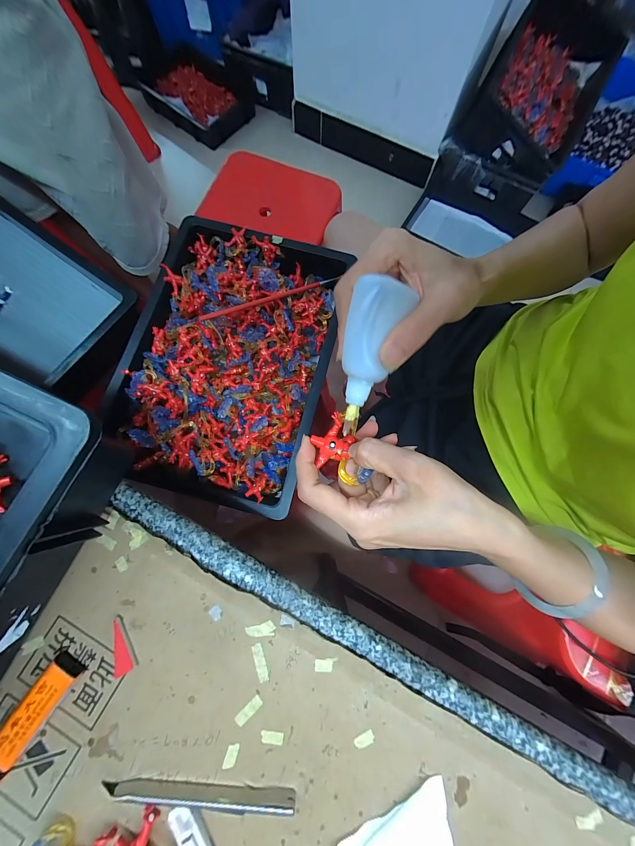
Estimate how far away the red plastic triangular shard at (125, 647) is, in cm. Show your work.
Opposite edges: (119, 616), (121, 678)
True size ~ 4.8 cm
Size in pixels = sqrt((121 - 119)**2 + (678 - 616)**2) = 62 px
Focal length ~ 290 px
Depth = focal length * true size / size in pixels = 290 * 4.8 / 62 = 22.5 cm
